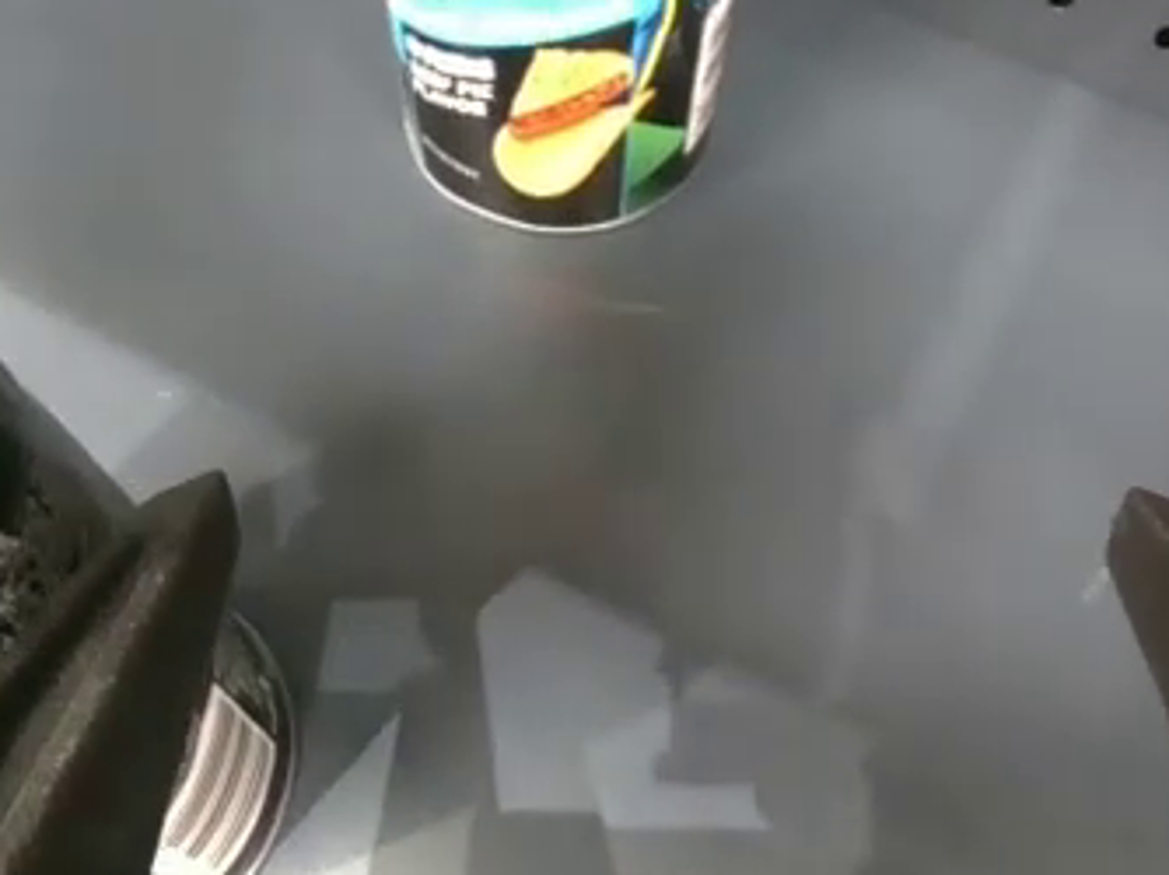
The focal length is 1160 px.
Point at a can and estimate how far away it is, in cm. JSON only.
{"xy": [554, 15], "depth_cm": 18.5}
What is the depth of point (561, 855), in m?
0.194
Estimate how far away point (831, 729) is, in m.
0.204
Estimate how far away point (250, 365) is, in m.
0.237
